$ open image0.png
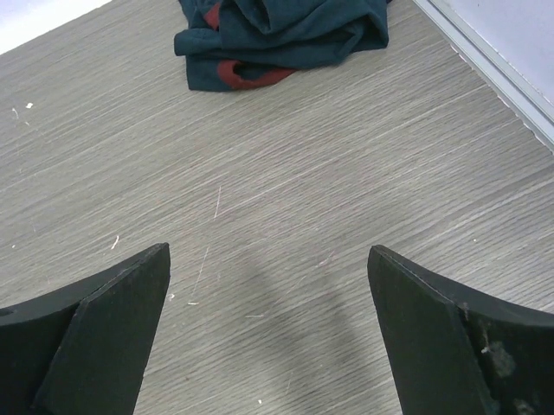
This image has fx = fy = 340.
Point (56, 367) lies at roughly 72 mm from the camera.
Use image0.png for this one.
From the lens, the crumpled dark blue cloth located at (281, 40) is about 275 mm away.
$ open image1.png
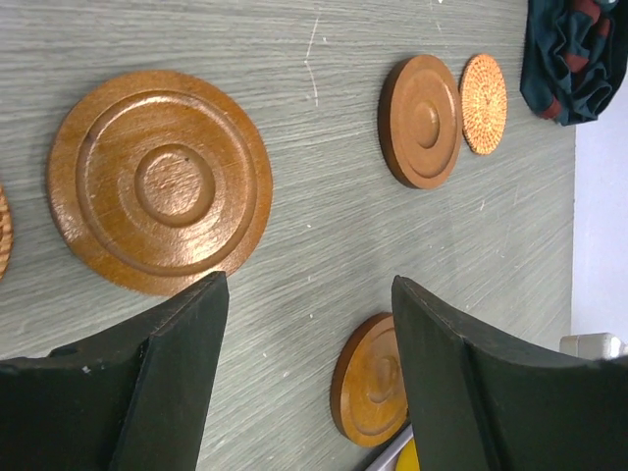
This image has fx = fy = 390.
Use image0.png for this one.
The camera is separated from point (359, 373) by 210 mm.
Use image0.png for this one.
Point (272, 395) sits 215 mm from the camera.
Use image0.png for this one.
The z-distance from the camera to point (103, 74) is 359 mm.
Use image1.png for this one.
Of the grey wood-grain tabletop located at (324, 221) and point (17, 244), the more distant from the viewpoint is the grey wood-grain tabletop located at (324, 221).
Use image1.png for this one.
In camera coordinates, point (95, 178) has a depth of 165 mm.
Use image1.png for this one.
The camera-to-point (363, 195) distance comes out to 293 mm.
